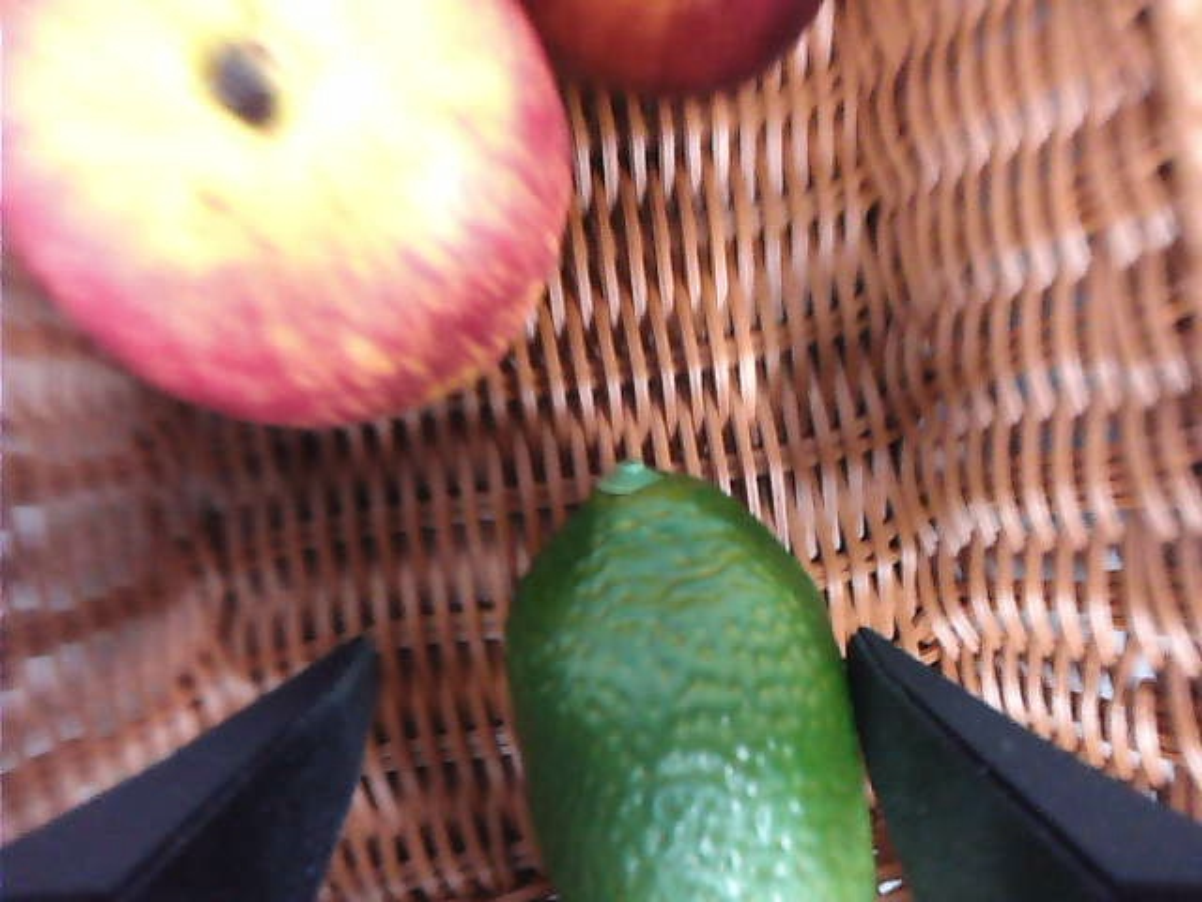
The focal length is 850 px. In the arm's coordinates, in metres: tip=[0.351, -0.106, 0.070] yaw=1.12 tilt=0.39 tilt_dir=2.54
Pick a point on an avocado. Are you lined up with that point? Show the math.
Avocado: at (686, 705)
Where the gripper would land: (622, 657)
Error right in the image ≈ 0.007 m
Error up in the image ≈ -0.003 m
Image right, in the arm's axes = (cos(yaw), sin(yaw)) = (cos(1.12), sin(1.12)) = (0.436, 0.900)
Image up, in the arm's axes = (-sin(yaw), cos(yaw)) = (-0.900, 0.436)
Move = error right * image right + error up * image up = 0.007 * (0.436, 0.900) + (-0.003) * (-0.900, 0.436) = (0.006, 0.005) m
New position = tip + move = (0.351, -0.106) + (0.006, 0.005) = (0.357, -0.101) m
Distance to move = sqrt(0.006^2 + 0.005^2) = 0.008 m
Lined up (within 0.02 m)? 0.008 < 0.02, so yes
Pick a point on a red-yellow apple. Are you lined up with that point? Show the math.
Red-yellow apple: at (284, 188)
Where the gripper would land: (622, 657)
Error right in the image ≈ -0.037 m
Error up in the image ≈ 0.056 m
Image right, in the arm's axes = (cos(yaw), sin(yaw)) = (cos(1.12), sin(1.12)) = (0.436, 0.900)
Image up, in the arm's axes = (-sin(yaw), cos(yaw)) = (-0.900, 0.436)
Move = error right * image right + error up * image up = -0.037 * (0.436, 0.900) + 0.056 * (-0.900, 0.436) = (-0.067, -0.009) m
New position = tip + move = (0.351, -0.106) + (-0.067, -0.009) = (0.284, -0.115) m
Distance to move = sqrt((-0.067)^2 + (-0.009)^2) = 0.068 m
Lined up (within 0.02 m)? 0.068 >= 0.02, so no
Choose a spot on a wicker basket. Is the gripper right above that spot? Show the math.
Wicker basket: at (977, 376)
Where the gripper would land: (622, 657)
Error right in the image ≈ 0.064 m
Error up in the image ≈ 0.042 m
Image right, in the arm's axes = (cos(yaw), sin(yaw)) = (cos(1.12), sin(1.12)) = (0.436, 0.900)
Image up, in the arm's axes = (-sin(yaw), cos(yaw)) = (-0.900, 0.436)
Move = error right * image right + error up * image up = 0.064 * (0.436, 0.900) + 0.042 * (-0.900, 0.436) = (-0.010, 0.076) m
New position = tip + move = (0.351, -0.106) + (-0.010, 0.076) = (0.341, -0.030) m
Distance to move = sqrt((-0.010)^2 + 0.076^2) = 0.077 m
Lined up (within 0.02 m)? 0.077 >= 0.02, so no
